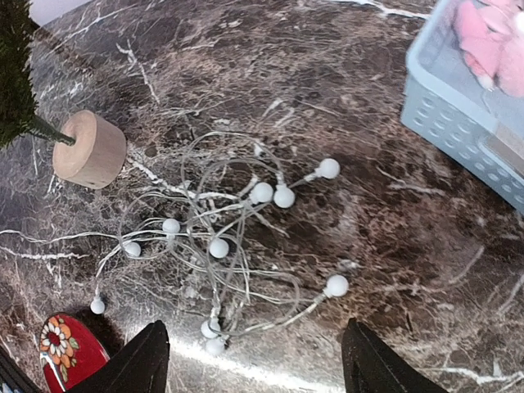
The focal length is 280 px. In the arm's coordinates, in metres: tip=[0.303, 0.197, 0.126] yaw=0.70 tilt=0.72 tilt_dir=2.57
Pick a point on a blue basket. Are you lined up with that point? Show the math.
Blue basket: at (446, 110)
Where the gripper would land if it went straight down: (295, 299)
Gap right in the picture ~ 0.111 m
Gap up in the picture ~ 0.113 m
Picture right, in the arm's axes = (cos(yaw), sin(yaw)) = (cos(0.70), sin(0.70)) = (0.765, 0.644)
Picture up, in the arm's axes = (-sin(yaw), cos(yaw)) = (-0.644, 0.765)
Move = gap right * picture right + gap up * picture up = 0.111 * (0.765, 0.644) + 0.113 * (-0.644, 0.765) = (0.012, 0.158) m
Goal = tip + move = (0.303, 0.197) + (0.012, 0.158) = (0.315, 0.355) m
Distance to move = sqrt(0.012**2 + 0.158**2) = 0.158 m
Lined up (within 0.02 m)? 0.158 >= 0.02, so no
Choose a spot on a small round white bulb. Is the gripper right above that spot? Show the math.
Small round white bulb: at (337, 286)
Where the gripper would land if it went straight down: (295, 299)
Gap right in the picture ~ 0.033 m
Gap up in the picture ~ 0.009 m
Picture right, in the arm's axes = (cos(yaw), sin(yaw)) = (cos(0.70), sin(0.70)) = (0.765, 0.644)
Picture up, in the arm's axes = (-sin(yaw), cos(yaw)) = (-0.644, 0.765)
Move = gap right * picture right + gap up * picture up = 0.033 * (0.765, 0.644) + 0.009 * (-0.644, 0.765) = (0.019, 0.028) m
Goal = tip + move = (0.303, 0.197) + (0.019, 0.028) = (0.322, 0.225) m
Distance to move = sqrt(0.019**2 + 0.028**2) = 0.034 m
Lined up (within 0.02 m)? 0.034 >= 0.02, so no
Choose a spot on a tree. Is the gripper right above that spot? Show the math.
Tree: at (19, 118)
Where the gripper would land if it went straight down: (295, 299)
Gap right in the picture ~ -0.200 m
Gap up in the picture ~ 0.133 m
Picture right, in the arm's axes = (cos(yaw), sin(yaw)) = (cos(0.70), sin(0.70)) = (0.765, 0.644)
Picture up, in the arm's axes = (-sin(yaw), cos(yaw)) = (-0.644, 0.765)
Move = gap right * picture right + gap up * picture up = -0.200 * (0.765, 0.644) + 0.133 * (-0.644, 0.765) = (-0.239, -0.027) m
Goal = tip + move = (0.303, 0.197) + (-0.239, -0.027) = (0.064, 0.170) m
Distance to move = sqrt((-0.239)**2 + (-0.027)**2) = 0.241 m
Lined up (within 0.02 m)? 0.241 >= 0.02, so no
